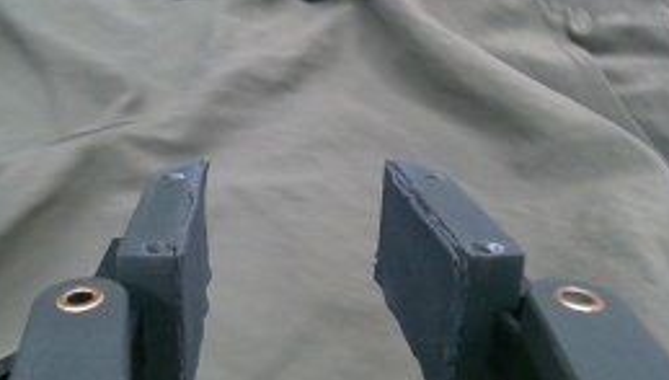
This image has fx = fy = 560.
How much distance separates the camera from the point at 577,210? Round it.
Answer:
24 cm
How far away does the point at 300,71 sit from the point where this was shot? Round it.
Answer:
30 cm
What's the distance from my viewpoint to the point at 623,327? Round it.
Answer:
7 cm
